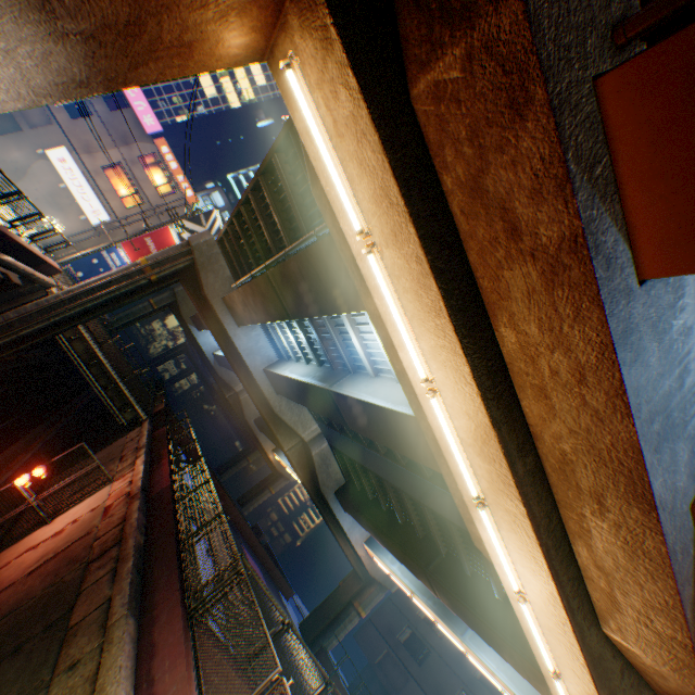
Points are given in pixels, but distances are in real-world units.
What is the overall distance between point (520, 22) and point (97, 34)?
372 centimetres

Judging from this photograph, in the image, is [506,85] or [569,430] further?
[569,430]

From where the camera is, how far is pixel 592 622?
20.9ft

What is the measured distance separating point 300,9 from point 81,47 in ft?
7.35

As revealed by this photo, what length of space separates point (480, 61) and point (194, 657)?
8936 millimetres

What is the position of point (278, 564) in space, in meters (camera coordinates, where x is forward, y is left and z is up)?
(37.41, 7.42, -23.32)

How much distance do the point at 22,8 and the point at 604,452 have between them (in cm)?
717

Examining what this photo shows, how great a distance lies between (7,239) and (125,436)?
526 inches

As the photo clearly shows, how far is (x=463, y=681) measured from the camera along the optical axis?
30.3m

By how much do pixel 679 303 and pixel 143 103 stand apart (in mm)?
39829

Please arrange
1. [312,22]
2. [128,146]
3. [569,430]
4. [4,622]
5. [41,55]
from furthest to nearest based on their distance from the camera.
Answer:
[128,146] > [4,622] > [569,430] > [312,22] > [41,55]

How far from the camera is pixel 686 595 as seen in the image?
4770mm

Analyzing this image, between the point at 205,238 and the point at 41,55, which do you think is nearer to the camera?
the point at 41,55

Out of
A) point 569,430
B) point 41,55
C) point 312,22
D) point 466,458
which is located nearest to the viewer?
point 41,55

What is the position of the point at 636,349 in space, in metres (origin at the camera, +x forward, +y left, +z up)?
(3.89, -3.24, -0.02)

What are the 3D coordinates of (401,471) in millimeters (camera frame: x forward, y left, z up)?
(20125, -3113, -7201)

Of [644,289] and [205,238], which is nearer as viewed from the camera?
[644,289]

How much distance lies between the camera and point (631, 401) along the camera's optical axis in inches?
152

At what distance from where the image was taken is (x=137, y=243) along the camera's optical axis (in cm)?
3130

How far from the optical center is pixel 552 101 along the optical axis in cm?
303

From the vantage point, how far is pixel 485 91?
3363 millimetres

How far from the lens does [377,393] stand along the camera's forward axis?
1230cm

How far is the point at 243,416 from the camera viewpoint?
5031 centimetres
